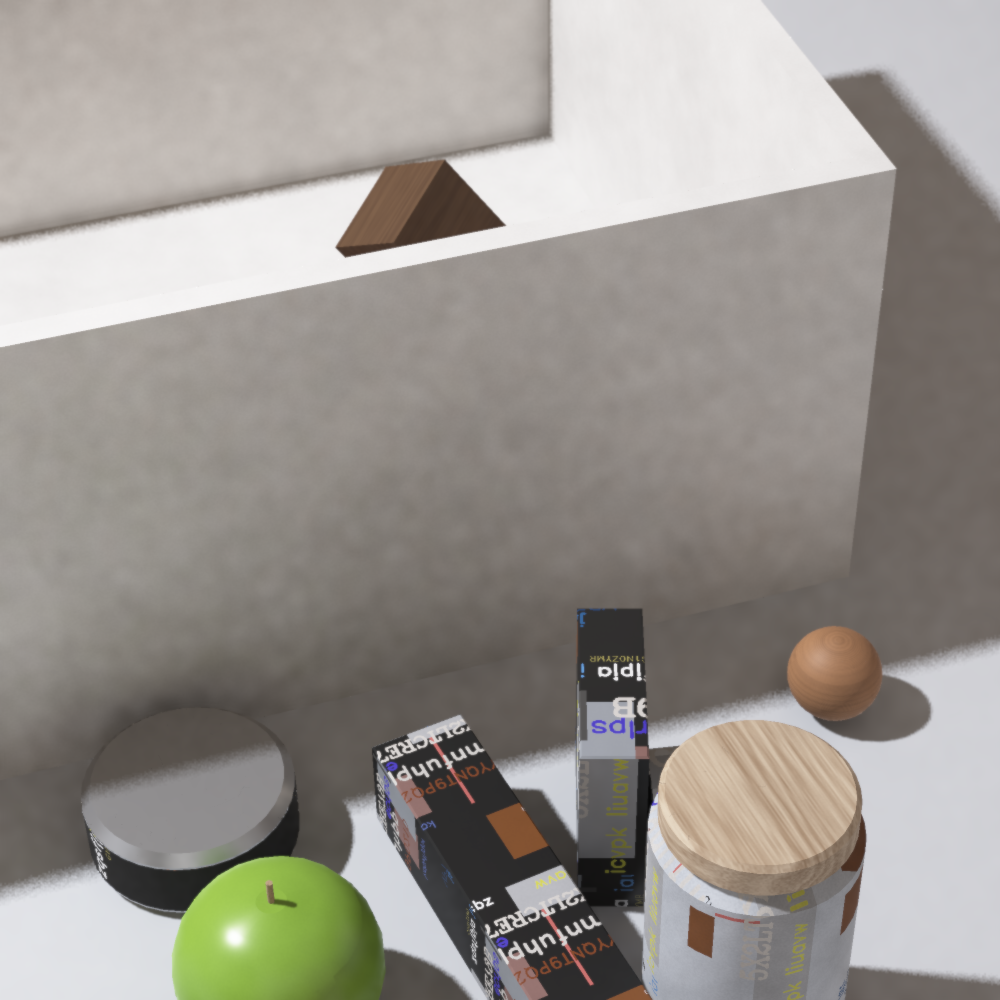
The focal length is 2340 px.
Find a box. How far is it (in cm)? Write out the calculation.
Position in the image: (611, 756)
Edge pixels: (612, 608), (612, 906)
Apparent size = 906 - 608 = 298 px
True size ~ 11.7 cm
Distance = focal length * true size / apparent size = 2340 * 11.7 / 298 = 91.9 cm
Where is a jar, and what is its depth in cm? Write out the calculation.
Position in the image: (752, 867)
Edge pixels: (647, 857), (862, 866)
Apparent size = sqrt((862 - 647)**2 + (866 - 857)**2) = 215 px
True size ~ 7.2 cm
Distance = focal length * true size / apparent size = 2340 * 7.2 / 215 = 78.4 cm
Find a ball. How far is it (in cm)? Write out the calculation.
Position in the image: (834, 673)
Edge pixels: (801, 640), (868, 706)
Apparent size = sqrt((868 - 801)**2 + (706 - 640)**2) = 94 px
True size ~ 3.9 cm
Distance = focal length * true size / apparent size = 2340 * 3.9 / 94 = 97.1 cm
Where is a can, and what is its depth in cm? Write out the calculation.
Position in the image: (187, 803)
Edge pixels: (91, 854), (286, 750)
Apparent size = sqrt((286 - 91)**2 + (854 - 750)**2) = 221 px
True size ~ 8.7 cm
Distance = focal length * true size / apparent size = 2340 * 8.7 / 221 = 92.1 cm
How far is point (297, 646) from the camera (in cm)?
98.3
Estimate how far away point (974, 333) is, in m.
1.20
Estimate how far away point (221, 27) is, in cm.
122.7
